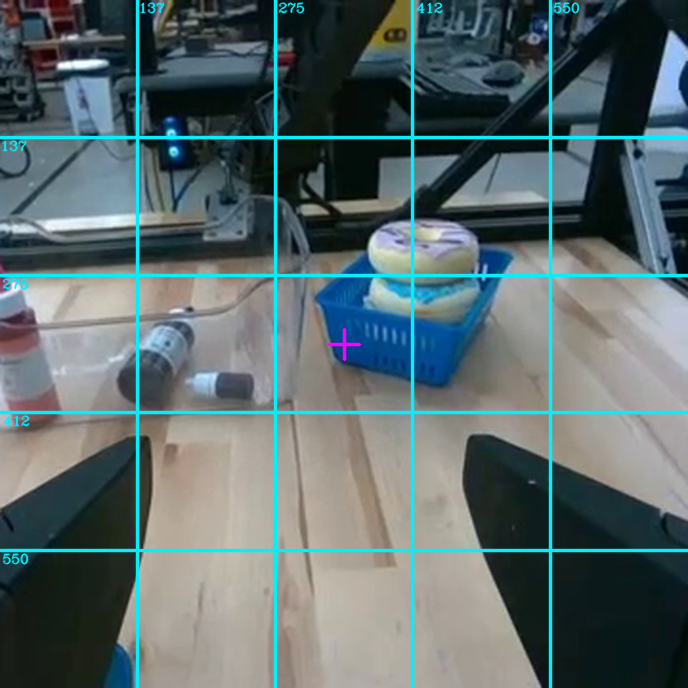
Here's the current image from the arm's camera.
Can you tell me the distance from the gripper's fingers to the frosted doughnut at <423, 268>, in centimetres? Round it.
36

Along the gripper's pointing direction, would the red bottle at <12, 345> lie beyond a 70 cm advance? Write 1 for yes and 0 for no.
0

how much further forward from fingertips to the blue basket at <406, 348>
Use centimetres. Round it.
32

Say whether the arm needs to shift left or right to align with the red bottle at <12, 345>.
left

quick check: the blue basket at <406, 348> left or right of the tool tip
right

